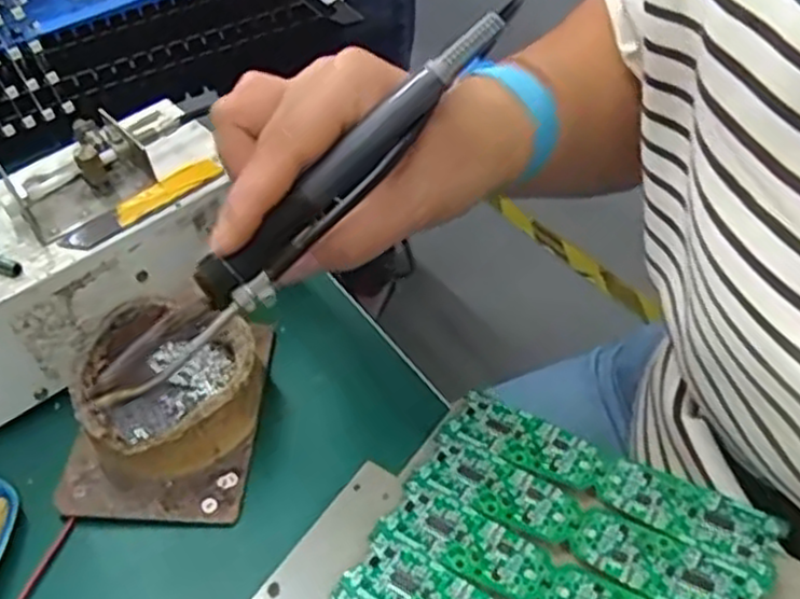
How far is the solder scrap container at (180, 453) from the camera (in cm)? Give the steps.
Endpoints: (158, 297), (116, 520)
True span ≈ 10.3 cm
Span in the image = √((158 - 116)² + (520 - 297)²) = 227 px
Focal length ≈ 790 px
Distance from the camera = focal length · true span / span in the image = 790 · 10.3 / 227 = 35.8 cm
